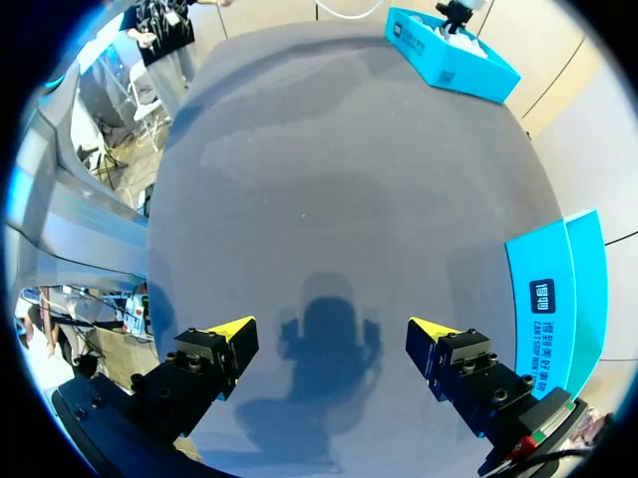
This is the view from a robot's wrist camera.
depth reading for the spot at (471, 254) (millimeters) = 281
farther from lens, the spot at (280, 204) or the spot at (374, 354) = spot at (280, 204)
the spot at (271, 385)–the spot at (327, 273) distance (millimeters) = 183
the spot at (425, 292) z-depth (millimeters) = 269
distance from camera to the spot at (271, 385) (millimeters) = 237
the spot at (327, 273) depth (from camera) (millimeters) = 273
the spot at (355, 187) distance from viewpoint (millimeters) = 300
